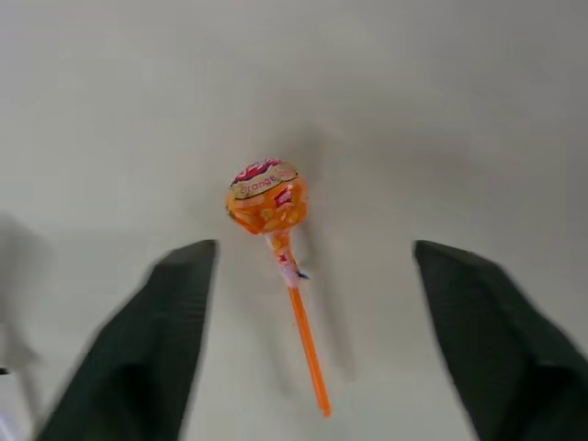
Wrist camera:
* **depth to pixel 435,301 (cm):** 9
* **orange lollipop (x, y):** 267,198
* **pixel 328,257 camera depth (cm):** 14
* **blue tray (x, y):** Not in the image
